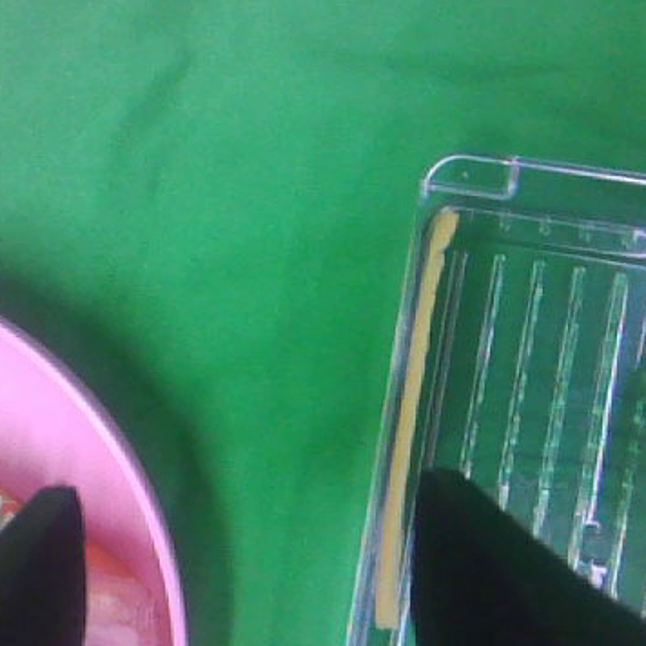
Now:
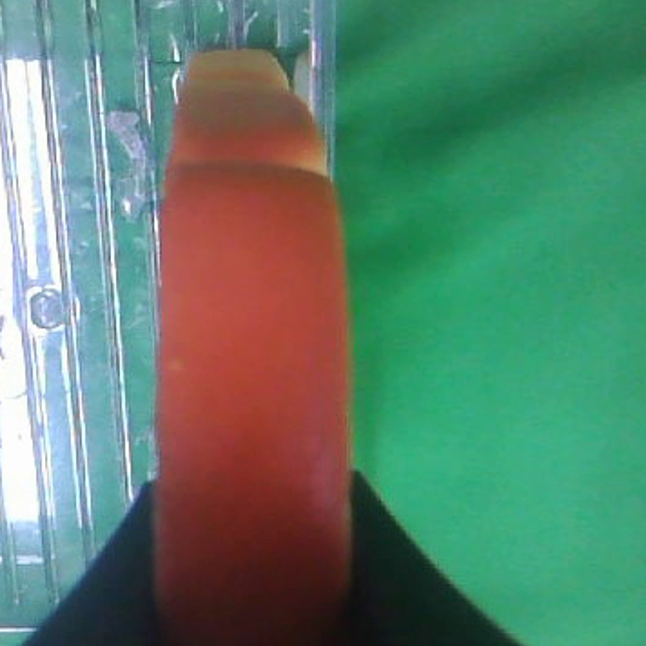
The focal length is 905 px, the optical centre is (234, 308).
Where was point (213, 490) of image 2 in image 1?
out of view
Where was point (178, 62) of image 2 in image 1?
out of view
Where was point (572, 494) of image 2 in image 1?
out of view
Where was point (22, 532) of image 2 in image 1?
out of view
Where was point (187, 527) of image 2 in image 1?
moved
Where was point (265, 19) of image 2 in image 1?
out of view
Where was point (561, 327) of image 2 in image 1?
out of view
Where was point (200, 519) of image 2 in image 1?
moved
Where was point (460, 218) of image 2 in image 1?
out of view
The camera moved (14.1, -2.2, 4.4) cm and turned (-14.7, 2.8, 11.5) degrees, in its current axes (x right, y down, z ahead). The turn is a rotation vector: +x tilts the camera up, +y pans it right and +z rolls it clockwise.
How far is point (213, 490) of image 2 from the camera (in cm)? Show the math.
Same point in image 1: out of view, so can't triangulate
Depth by eye ≈ 8.0 cm
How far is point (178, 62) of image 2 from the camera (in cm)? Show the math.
Same point in image 1: out of view, so can't triangulate
Depth by eye ≈ 21.0 cm
